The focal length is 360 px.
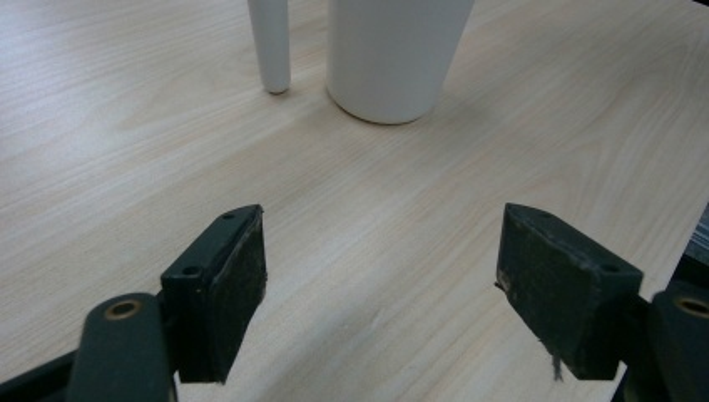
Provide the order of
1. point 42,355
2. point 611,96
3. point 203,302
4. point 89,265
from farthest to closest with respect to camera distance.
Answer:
point 611,96, point 89,265, point 42,355, point 203,302

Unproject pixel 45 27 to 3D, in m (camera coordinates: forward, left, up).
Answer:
(0.242, 0.207, 0.116)

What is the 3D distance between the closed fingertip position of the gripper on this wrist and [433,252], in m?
0.060

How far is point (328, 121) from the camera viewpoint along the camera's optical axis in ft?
0.694

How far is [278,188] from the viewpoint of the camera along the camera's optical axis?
179 mm

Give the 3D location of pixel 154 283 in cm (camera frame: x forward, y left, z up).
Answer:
(14.3, 7.9, -3.3)

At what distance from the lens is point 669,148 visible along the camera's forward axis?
0.745ft

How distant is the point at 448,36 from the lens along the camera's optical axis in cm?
17.7

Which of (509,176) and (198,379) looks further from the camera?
(509,176)

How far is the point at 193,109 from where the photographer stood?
0.207 metres

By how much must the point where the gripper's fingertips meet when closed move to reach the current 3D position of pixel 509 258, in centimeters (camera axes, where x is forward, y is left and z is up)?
(-1.9, -3.1, -0.8)

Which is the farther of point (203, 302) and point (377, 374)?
point (377, 374)

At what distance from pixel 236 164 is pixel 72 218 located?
7.4cm

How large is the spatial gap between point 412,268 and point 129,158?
0.149 m

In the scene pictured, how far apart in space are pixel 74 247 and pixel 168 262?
4.0 cm

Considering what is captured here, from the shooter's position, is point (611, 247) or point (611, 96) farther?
point (611, 96)

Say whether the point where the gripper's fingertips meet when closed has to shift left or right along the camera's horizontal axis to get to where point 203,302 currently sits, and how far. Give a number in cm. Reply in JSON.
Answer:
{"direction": "left", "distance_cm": 3.7}

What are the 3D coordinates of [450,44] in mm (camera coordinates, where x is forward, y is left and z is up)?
(184, -49, 80)

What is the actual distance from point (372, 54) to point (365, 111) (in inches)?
1.35

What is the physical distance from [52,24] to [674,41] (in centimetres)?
49.5

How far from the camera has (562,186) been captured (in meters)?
0.198

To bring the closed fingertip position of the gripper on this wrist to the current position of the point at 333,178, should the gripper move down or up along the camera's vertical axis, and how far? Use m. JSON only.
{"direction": "up", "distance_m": 0.019}

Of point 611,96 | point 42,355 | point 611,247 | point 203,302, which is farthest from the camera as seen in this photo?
point 611,96

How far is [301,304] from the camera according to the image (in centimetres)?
14.5

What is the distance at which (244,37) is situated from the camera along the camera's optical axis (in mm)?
258

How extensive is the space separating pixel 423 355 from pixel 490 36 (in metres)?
0.262

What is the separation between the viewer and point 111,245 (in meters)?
0.152
